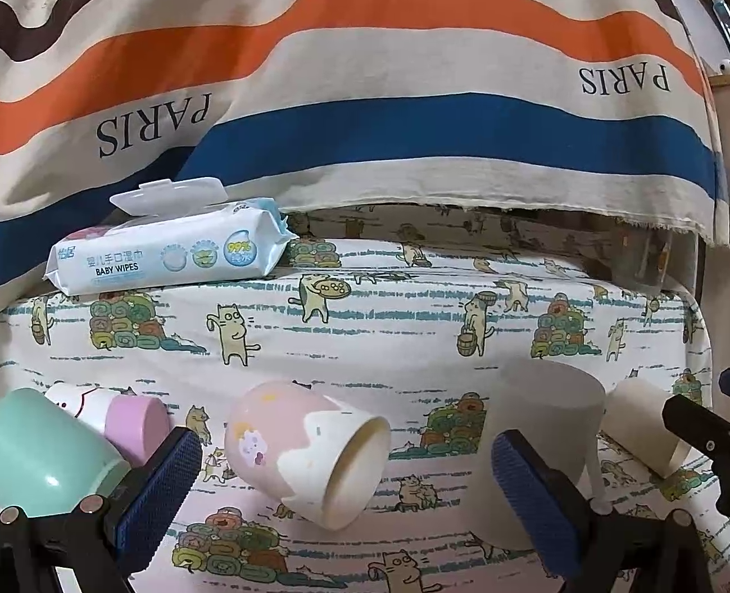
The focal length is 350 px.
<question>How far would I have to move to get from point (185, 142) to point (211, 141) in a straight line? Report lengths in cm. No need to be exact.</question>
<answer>4 centimeters</answer>
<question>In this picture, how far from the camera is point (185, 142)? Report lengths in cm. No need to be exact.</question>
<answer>29 centimeters</answer>
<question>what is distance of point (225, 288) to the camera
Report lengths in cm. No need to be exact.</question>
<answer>24 centimeters</answer>
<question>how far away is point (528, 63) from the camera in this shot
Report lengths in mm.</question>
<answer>261 millimeters</answer>
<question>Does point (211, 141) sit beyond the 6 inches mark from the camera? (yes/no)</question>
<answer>yes</answer>
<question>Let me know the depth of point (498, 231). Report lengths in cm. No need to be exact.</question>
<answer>44 centimeters</answer>
